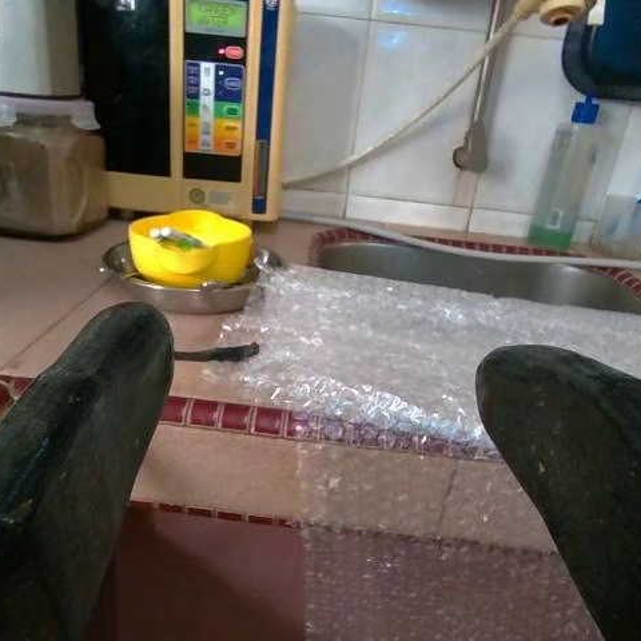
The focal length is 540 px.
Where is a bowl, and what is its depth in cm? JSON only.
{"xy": [168, 266], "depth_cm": 42.5}
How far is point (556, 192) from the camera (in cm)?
75.2
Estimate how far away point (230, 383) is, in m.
0.346
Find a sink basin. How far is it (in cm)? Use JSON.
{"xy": [542, 283], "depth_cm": 75.4}
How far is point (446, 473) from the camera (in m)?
0.317
